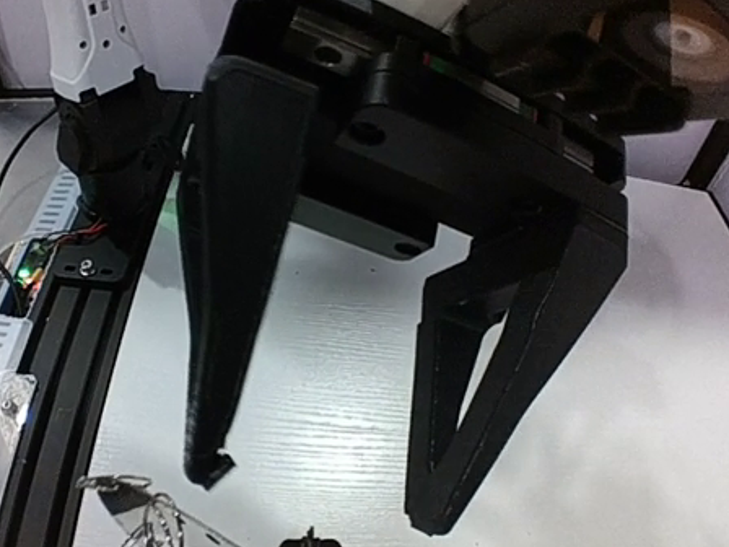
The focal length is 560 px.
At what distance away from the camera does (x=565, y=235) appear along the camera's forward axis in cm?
11.6

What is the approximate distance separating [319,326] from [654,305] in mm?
349

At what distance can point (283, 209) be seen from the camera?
97 millimetres

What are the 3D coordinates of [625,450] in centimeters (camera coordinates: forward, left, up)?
(41.5, -21.9, -14.4)

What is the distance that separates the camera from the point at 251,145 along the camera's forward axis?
0.093 metres

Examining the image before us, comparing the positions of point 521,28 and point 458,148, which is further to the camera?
point 458,148

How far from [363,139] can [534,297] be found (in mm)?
50

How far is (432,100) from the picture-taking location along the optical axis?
0.105 meters

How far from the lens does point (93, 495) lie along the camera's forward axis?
1.070ft

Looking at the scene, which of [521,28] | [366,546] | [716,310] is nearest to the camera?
[521,28]

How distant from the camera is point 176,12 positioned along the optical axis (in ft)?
1.815

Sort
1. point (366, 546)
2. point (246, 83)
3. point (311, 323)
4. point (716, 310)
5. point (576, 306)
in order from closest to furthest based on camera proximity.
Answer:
point (246, 83), point (576, 306), point (366, 546), point (311, 323), point (716, 310)

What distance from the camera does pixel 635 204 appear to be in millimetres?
640

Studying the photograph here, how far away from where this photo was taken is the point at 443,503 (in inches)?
4.65

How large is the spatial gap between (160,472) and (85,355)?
0.117 m

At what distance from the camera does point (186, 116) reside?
1.999ft

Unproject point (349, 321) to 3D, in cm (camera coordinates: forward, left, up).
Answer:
(45.9, 1.3, -4.0)

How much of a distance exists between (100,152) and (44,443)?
22.6 cm

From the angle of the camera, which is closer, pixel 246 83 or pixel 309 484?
pixel 246 83

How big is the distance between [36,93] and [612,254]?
28.20 inches

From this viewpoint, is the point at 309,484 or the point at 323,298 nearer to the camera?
the point at 309,484

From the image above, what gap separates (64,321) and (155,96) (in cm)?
20.0

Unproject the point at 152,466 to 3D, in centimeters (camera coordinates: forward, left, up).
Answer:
(35.0, 14.5, -13.4)
